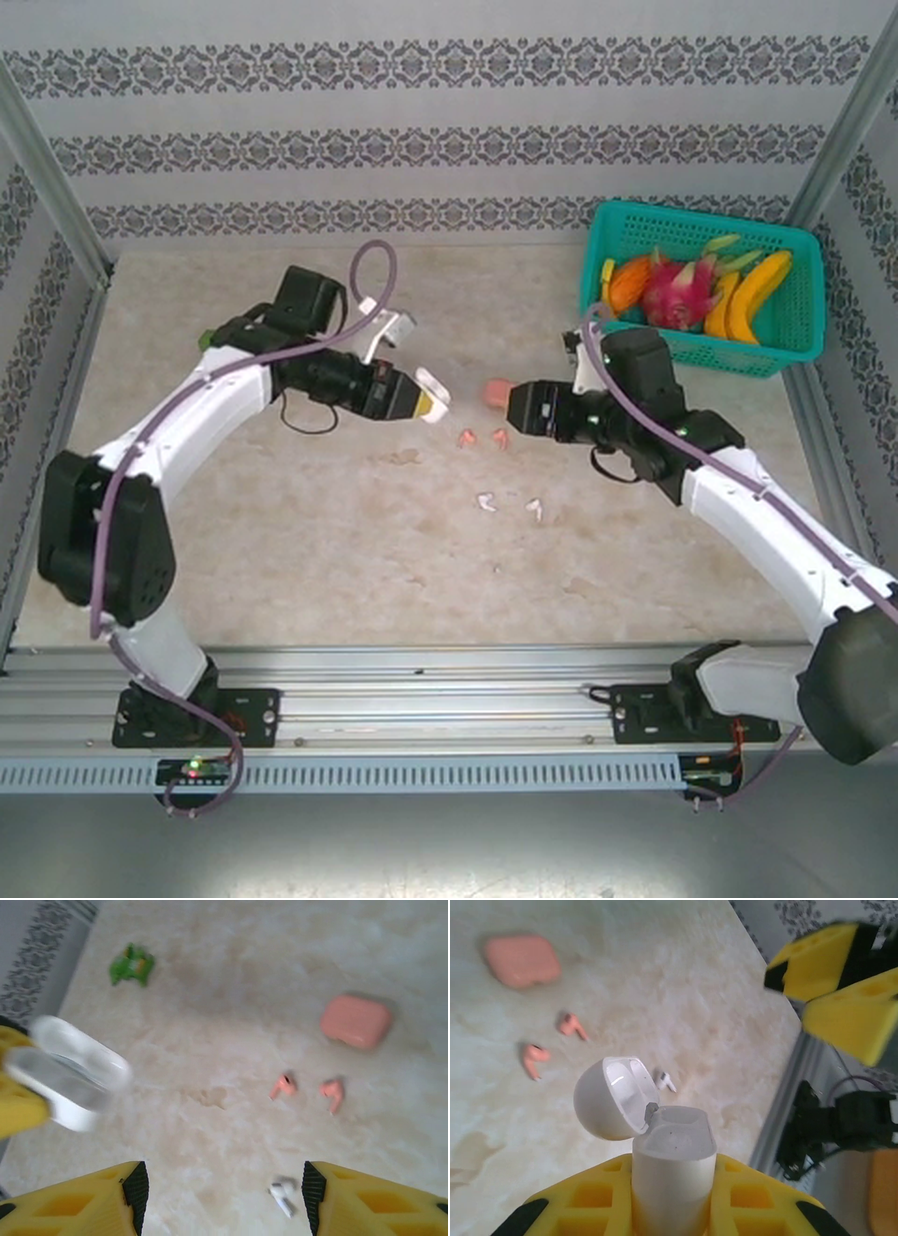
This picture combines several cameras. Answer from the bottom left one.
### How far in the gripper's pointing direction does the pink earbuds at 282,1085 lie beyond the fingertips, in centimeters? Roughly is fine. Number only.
18

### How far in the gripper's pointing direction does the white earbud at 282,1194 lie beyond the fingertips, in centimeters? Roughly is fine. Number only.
11

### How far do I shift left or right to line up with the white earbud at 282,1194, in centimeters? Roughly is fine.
right 5

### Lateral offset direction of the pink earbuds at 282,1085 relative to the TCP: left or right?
right

